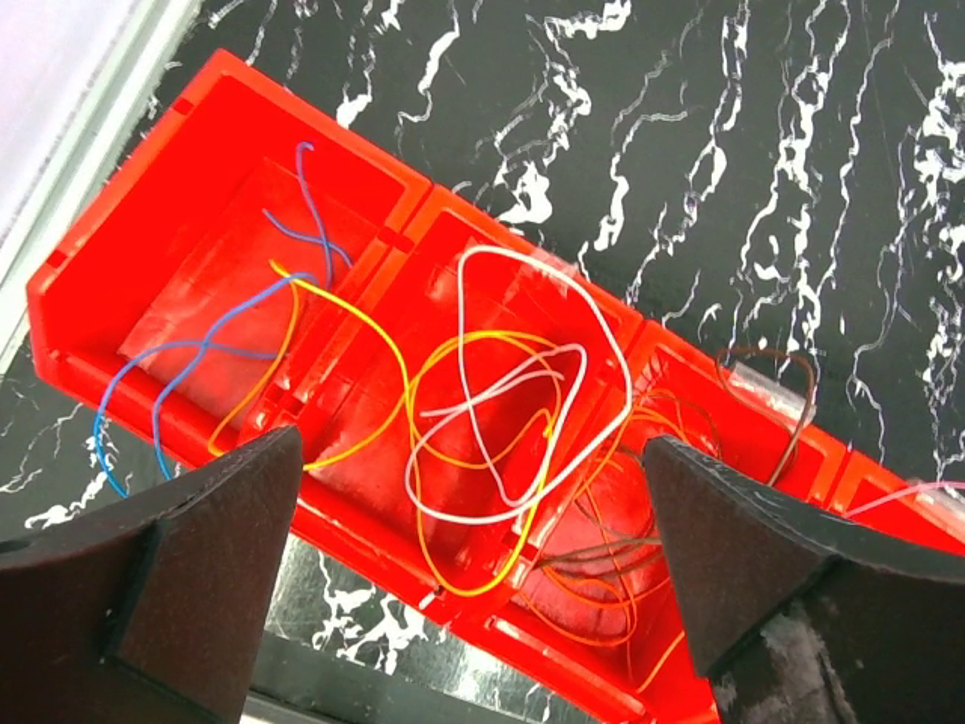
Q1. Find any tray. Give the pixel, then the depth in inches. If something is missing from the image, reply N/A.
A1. x=136, y=227, 11.0 inches

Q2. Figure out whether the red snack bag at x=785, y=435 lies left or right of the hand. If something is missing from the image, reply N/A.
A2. N/A

